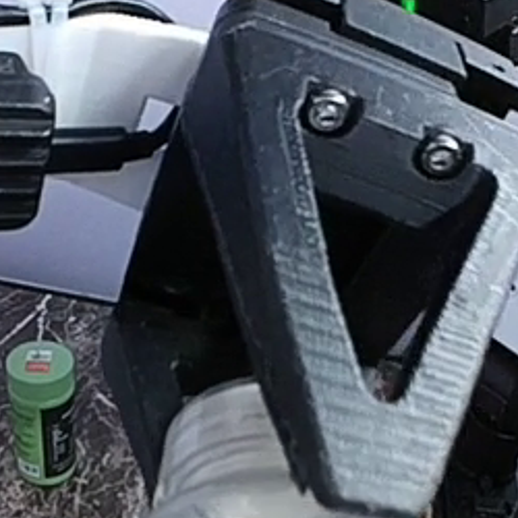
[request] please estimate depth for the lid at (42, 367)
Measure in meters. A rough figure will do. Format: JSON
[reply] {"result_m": 0.49}
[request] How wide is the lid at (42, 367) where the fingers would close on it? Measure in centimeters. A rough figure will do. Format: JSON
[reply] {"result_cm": 5}
